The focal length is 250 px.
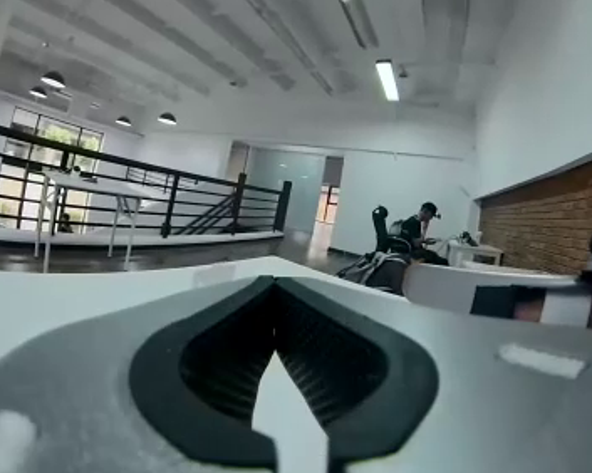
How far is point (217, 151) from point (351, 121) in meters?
2.545

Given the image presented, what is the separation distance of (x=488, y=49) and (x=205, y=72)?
4.641 meters

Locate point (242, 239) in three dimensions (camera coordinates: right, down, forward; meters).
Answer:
(-0.786, 0.053, 3.753)

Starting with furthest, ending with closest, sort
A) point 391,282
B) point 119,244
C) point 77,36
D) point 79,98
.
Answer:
point 79,98, point 77,36, point 119,244, point 391,282

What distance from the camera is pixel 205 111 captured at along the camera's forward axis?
14.688 feet

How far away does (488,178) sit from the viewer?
2858 millimetres

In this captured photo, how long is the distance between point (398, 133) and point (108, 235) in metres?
4.410

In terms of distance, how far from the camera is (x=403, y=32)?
1.751 m

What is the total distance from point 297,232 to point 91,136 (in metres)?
4.314

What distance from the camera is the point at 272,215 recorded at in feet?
14.082

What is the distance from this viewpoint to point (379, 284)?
168.3cm

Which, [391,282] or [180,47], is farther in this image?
[180,47]

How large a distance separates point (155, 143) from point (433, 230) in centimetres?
527.9

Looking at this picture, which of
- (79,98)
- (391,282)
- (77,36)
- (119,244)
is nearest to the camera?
(391,282)

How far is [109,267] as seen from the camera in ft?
5.834

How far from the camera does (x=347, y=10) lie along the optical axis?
5.220 feet

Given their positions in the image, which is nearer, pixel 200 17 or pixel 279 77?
pixel 200 17

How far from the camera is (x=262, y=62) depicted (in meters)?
3.426

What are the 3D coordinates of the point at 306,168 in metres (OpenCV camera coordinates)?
(0.197, -1.214, 4.478)

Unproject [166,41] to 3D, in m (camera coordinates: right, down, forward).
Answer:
(-2.074, -3.033, 2.895)

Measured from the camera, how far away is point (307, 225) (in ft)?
14.741

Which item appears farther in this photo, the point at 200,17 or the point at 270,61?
the point at 270,61

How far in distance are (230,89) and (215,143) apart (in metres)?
1.271
